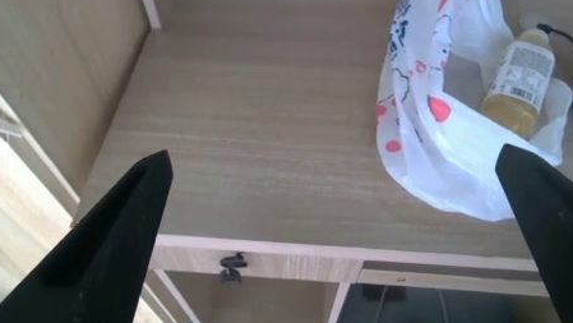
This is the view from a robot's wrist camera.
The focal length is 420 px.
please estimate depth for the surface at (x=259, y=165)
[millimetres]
Around 492mm
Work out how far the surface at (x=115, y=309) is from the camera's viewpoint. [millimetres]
Around 92mm
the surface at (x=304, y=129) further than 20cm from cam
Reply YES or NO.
YES
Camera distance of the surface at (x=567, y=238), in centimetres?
Around 9.5cm
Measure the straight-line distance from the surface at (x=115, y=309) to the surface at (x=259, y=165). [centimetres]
Around 40.0cm
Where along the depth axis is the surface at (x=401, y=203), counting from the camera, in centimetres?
Around 46.6cm
